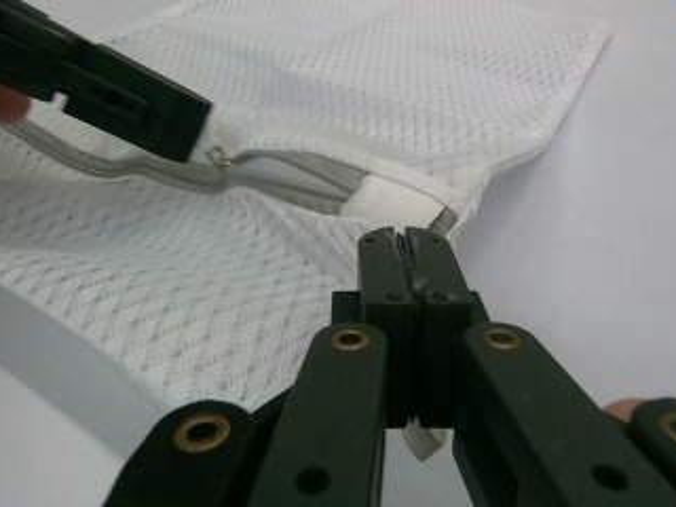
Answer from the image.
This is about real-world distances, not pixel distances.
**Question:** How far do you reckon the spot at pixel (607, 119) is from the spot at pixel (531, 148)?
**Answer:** Approx. 6.6 cm

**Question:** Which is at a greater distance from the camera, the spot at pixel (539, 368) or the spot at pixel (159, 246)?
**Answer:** The spot at pixel (159, 246)

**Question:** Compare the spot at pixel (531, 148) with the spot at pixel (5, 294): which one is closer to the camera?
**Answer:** The spot at pixel (5, 294)

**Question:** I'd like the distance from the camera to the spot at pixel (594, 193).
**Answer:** Approx. 19.6 cm

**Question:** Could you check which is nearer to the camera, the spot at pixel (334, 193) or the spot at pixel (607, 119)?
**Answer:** The spot at pixel (334, 193)

